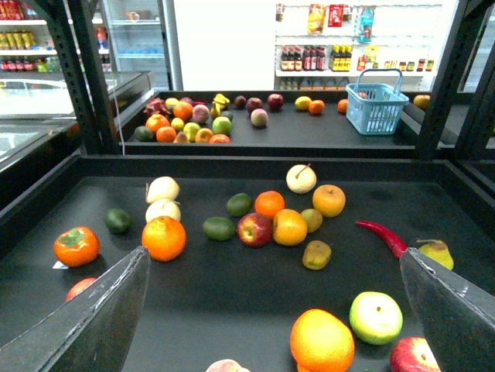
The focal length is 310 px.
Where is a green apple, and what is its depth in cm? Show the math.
Pixel: (375, 316)
Edges: (349, 318), (403, 318)
Size in pixels = 403 - 349 = 54 px
Physical size: about 8.8 cm
Depth = focal length * physical size / size in pixels = 310 * 8.8 / 54 = 50.5 cm
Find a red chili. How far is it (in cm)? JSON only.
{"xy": [383, 235], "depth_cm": 76.9}
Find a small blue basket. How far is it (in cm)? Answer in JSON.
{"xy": [377, 108], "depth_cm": 140.6}
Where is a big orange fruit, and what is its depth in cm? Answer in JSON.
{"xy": [164, 237], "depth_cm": 66.3}
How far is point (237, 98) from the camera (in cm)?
188.9
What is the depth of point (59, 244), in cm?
66.1
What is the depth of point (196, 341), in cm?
53.7
